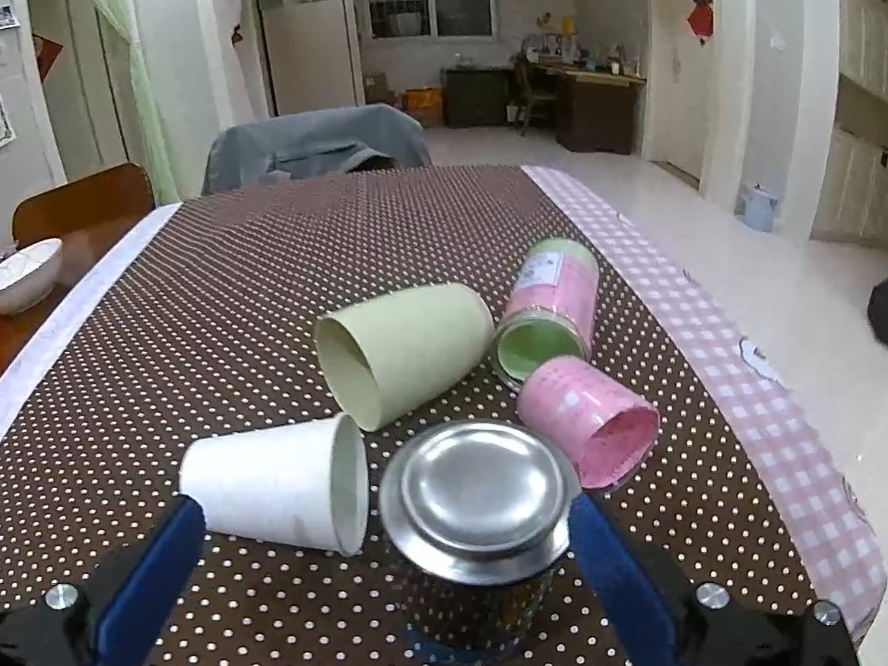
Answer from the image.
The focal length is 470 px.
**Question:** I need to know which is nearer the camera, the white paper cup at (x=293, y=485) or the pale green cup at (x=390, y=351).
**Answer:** The white paper cup.

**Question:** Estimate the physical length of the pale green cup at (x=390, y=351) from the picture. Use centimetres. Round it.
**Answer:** 12 centimetres.

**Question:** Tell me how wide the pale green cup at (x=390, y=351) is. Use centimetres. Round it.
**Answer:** 7 centimetres.

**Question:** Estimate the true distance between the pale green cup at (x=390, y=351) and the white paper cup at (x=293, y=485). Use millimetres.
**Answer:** 99 millimetres.

